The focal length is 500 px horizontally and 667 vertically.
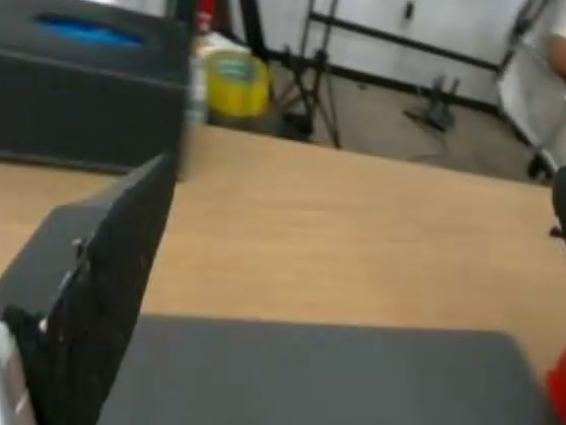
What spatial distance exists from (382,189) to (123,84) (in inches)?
13.70

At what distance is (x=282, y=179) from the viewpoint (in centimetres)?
61.3

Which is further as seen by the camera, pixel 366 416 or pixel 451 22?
pixel 451 22

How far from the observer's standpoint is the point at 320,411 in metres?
0.400

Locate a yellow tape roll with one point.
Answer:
(235, 84)

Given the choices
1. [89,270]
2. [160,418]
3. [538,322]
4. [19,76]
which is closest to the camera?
[89,270]

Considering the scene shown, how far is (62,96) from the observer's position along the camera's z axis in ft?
1.539

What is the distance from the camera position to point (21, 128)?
1.567 ft

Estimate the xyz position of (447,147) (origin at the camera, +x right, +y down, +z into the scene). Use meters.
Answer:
(0.957, -0.282, 2.776)

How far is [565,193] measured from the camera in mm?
124

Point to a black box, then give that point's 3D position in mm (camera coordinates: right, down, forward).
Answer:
(71, 81), at (-192, -91, 465)

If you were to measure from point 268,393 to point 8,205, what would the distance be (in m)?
0.270

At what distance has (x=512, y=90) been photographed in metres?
2.057

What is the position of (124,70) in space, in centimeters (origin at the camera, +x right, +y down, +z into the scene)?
(-14.9, -10.2, 47.9)

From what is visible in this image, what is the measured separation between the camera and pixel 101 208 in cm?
10.2

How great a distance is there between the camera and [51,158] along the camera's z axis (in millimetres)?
498

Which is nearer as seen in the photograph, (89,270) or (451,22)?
(89,270)

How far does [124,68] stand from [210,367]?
0.232 metres

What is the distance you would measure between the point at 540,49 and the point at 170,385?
78.81 inches
